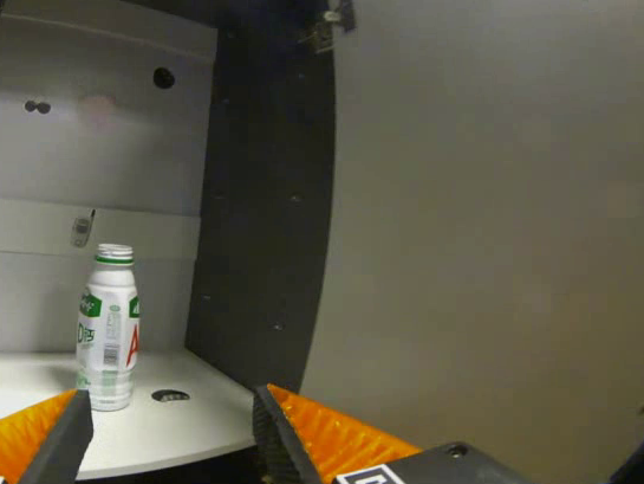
### What's the distance from my viewpoint to the spot at (202, 55) in centimetres? Roughly is fine. Tell me briefly.
The camera is 53 centimeters from the spot at (202, 55).

### Is the pale shelf at (150, 430) nearer to the point the photo was taken from than the spot at (46, 432)? Reply YES or NO.
NO

### depth from camera for the spot at (476, 307)
In centimetres, please. Roughly is fine. Tell me briefly.
I'd say 27 centimeters.

### Can you tell me whether the white bottle at (108, 330) or the spot at (210, 317) is closer to the camera? Tell me briefly.
It looks like the white bottle at (108, 330) is nearer.

### Range to the spot at (349, 20) in centimetres? Roughly is fine. Tell me briefly.
About 34 centimeters.

### the depth at the spot at (205, 17) in centimetres? Roughly is fine. Tell me briefly.
49 centimeters, roughly.

